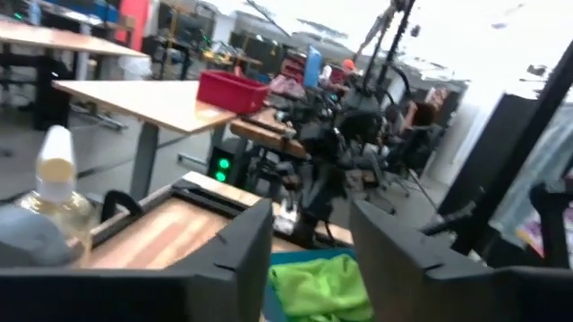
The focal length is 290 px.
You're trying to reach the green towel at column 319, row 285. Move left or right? The answer is right.
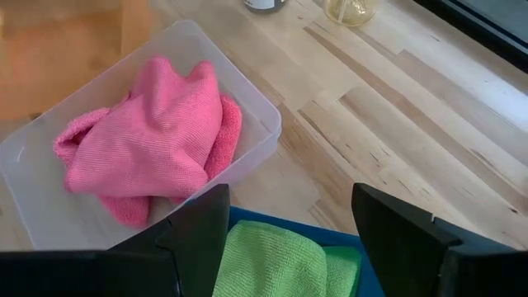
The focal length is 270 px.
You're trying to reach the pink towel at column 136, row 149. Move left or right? The answer is left.
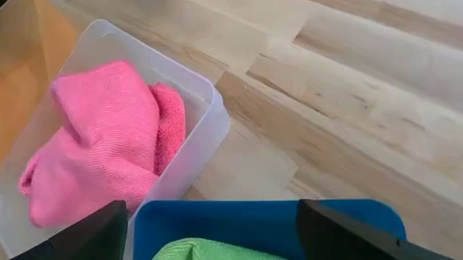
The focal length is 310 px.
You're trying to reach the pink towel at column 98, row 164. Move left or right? The answer is left.
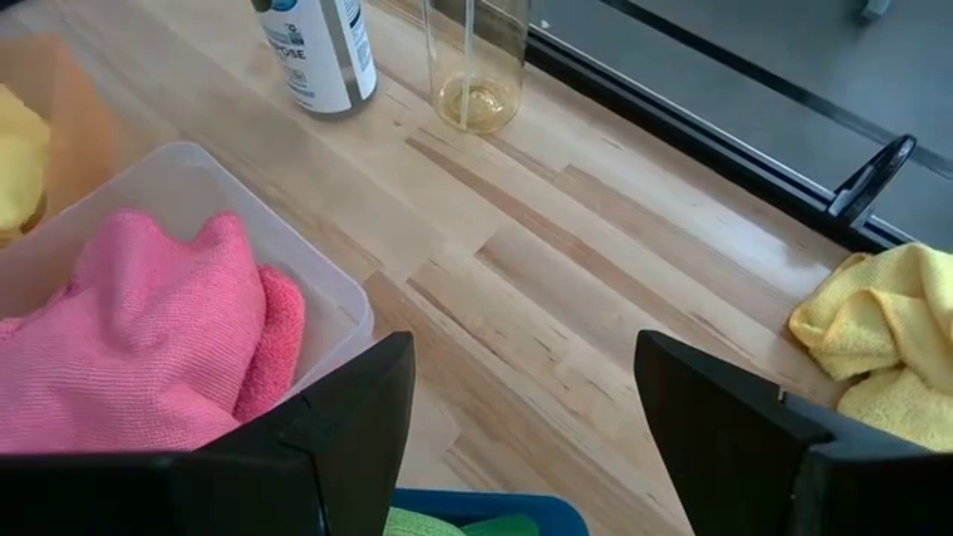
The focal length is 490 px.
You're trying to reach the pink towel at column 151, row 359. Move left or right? The answer is left.
